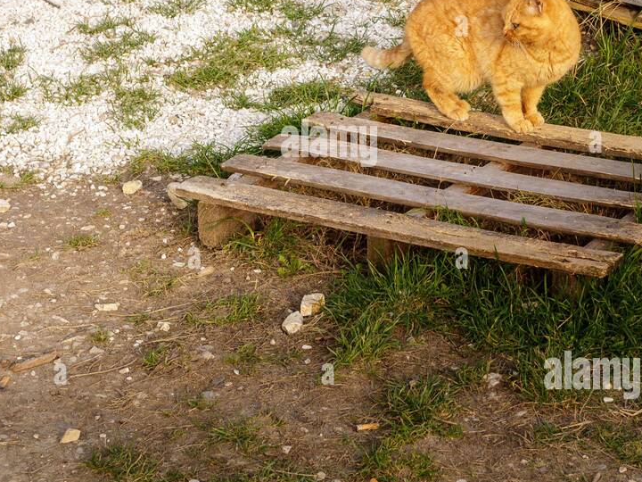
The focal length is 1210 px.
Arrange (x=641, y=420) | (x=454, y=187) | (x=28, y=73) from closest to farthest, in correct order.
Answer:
1. (x=641, y=420)
2. (x=454, y=187)
3. (x=28, y=73)

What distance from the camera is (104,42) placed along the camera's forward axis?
22.0 feet

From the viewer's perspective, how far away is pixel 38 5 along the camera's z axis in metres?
7.10

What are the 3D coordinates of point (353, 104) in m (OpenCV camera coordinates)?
(0.15, -0.64, 5.68)

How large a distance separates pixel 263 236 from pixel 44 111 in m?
1.70

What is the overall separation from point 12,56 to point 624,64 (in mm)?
3241

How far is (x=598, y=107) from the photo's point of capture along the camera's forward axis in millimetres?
5465

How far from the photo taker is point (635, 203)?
15.1 ft

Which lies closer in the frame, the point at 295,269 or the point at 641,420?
the point at 641,420

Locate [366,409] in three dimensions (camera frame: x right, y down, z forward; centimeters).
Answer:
(16, 57, 413)

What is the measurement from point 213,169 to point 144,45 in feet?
5.02

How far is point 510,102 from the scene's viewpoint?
5082 mm

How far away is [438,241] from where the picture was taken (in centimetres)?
443

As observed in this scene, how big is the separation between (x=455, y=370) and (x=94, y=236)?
1.78 meters

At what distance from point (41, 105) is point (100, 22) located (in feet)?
3.07

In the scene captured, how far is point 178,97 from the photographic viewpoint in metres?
6.16

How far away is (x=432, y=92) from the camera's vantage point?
523 centimetres

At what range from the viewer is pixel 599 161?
4940 mm

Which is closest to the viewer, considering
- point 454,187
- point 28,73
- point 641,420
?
point 641,420

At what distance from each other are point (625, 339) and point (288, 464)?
1.28 m

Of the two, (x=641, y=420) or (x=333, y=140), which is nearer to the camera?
(x=641, y=420)

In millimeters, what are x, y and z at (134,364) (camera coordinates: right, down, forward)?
(-681, 449, 4429)

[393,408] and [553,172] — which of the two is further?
[553,172]
